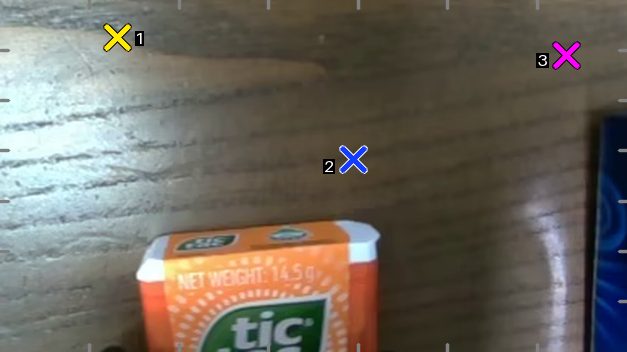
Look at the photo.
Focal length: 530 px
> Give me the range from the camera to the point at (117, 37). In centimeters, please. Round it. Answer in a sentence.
I'd say 9 centimeters.
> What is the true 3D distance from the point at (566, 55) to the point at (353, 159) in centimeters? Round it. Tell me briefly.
About 4 centimeters apart.
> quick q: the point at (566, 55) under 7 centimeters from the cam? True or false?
False.
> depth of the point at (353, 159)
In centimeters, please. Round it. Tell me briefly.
Around 10 centimeters.
